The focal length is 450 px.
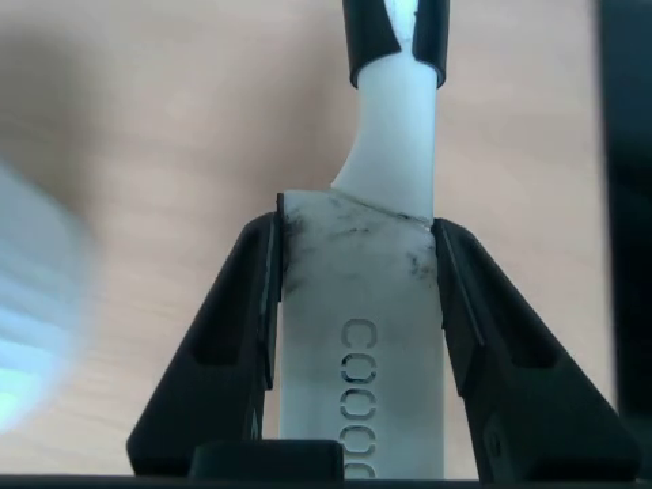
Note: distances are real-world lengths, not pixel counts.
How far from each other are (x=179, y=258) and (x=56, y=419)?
0.123 m

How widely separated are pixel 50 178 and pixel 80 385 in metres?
0.164

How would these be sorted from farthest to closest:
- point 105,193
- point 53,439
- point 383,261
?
point 105,193 > point 53,439 > point 383,261

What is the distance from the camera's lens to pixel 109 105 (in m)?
0.373

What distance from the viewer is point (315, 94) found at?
391 mm

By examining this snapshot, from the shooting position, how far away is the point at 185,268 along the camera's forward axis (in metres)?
0.313

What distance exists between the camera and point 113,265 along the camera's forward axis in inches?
12.22

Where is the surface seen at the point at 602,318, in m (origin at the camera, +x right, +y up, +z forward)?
(0.195, -0.052, 0.313)

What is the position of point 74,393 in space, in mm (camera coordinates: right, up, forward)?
(-156, -92, 273)

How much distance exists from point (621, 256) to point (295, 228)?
0.309m

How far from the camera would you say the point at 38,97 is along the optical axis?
374 millimetres

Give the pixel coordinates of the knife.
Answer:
[360,326]

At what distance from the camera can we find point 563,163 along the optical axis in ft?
1.217

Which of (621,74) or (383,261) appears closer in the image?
(383,261)

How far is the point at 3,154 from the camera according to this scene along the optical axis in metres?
0.347

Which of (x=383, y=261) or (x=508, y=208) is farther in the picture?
(x=508, y=208)

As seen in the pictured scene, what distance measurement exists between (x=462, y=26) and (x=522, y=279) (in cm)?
27.0

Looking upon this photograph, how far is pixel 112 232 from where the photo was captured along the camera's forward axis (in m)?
0.322
